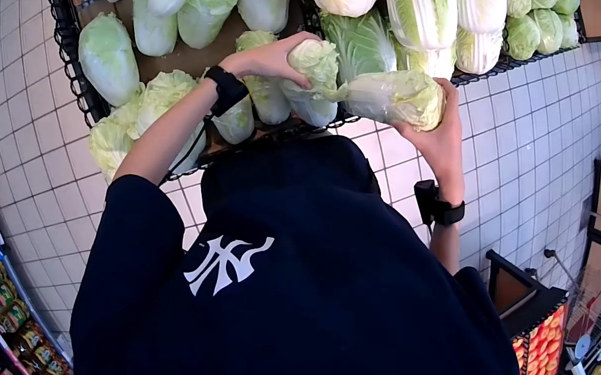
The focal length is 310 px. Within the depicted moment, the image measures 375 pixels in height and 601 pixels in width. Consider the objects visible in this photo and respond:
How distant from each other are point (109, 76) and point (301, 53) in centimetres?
37.4

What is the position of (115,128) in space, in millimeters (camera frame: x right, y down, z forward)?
(-335, -98, 475)

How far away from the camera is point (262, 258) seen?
10.25 inches

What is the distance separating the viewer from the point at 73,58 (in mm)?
475

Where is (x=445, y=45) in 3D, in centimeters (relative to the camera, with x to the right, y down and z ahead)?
(27.1, -25.2, 47.4)

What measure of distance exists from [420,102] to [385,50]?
0.205 meters

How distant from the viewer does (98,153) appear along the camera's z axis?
1.514ft

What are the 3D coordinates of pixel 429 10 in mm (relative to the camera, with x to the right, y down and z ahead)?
(217, -283, 409)

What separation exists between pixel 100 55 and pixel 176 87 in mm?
175

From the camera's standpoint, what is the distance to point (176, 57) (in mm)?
582

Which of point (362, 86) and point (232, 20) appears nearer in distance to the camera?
point (362, 86)

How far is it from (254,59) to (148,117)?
0.217m

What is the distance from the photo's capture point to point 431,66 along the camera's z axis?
581 millimetres

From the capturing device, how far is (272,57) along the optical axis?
446 mm

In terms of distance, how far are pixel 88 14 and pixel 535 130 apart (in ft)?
8.186

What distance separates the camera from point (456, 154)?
1.288 feet

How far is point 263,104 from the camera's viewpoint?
0.610 meters

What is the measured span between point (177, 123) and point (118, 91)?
0.820ft

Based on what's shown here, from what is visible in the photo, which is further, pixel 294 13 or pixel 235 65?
pixel 294 13

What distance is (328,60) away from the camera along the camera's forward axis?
46.9 cm
